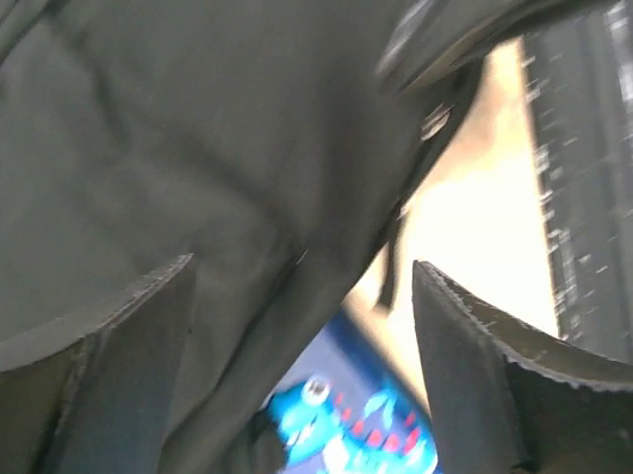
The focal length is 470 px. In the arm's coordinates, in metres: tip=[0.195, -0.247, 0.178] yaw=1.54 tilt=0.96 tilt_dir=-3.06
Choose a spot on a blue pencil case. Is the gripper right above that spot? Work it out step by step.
Blue pencil case: at (346, 428)
Where the gripper would land: (338, 260)
Error right in the image ≈ 0.002 m
Error up in the image ≈ -0.095 m
Image right, in the arm's axes = (cos(yaw), sin(yaw)) = (cos(1.54), sin(1.54)) = (0.031, 1.000)
Image up, in the arm's axes = (-sin(yaw), cos(yaw)) = (-1.000, 0.031)
Move = error right * image right + error up * image up = 0.002 * (0.031, 1.000) + (-0.095) * (-1.000, 0.031) = (0.095, -0.001) m
Target = tip + move = (0.195, -0.247) + (0.095, -0.001) = (0.290, -0.248) m
Length of the move = sqrt(0.095^2 + (-0.001)^2) = 0.095 m
Lined up (within 0.02 m)? 0.095 >= 0.02, so no
